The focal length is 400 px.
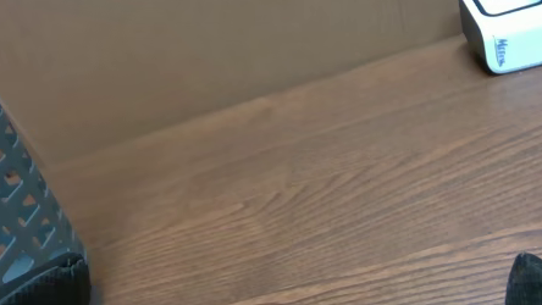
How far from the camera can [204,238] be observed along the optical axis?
15.52 inches

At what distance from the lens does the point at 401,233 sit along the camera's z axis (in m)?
0.312

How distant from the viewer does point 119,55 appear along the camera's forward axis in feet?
2.059

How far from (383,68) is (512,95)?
19.5 cm

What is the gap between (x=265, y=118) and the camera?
0.563 metres

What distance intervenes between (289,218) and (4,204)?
22.3 cm

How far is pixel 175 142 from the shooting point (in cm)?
60.5

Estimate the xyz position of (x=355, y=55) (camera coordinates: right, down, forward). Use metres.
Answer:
(0.133, -0.152, 0.610)

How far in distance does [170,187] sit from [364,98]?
0.272 meters

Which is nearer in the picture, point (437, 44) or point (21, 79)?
point (437, 44)

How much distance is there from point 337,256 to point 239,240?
0.325 feet

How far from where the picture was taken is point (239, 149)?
51.7 centimetres

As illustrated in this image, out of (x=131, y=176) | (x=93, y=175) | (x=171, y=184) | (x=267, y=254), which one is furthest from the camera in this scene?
(x=93, y=175)

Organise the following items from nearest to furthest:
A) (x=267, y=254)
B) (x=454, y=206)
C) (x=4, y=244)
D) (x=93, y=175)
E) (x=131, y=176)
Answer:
(x=4, y=244) → (x=454, y=206) → (x=267, y=254) → (x=131, y=176) → (x=93, y=175)

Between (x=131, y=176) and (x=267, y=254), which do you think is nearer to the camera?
(x=267, y=254)

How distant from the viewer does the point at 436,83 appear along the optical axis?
48.0 centimetres

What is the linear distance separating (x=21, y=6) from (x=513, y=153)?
673 mm

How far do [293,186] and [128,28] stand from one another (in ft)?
1.242

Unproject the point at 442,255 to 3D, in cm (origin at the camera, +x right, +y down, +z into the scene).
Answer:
(12.4, 7.4, 28.2)

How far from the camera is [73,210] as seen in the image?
536 mm

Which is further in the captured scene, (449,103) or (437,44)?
(437,44)

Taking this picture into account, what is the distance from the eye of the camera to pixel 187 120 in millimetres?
680

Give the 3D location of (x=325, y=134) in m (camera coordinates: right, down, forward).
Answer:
(0.066, -0.021, 0.473)
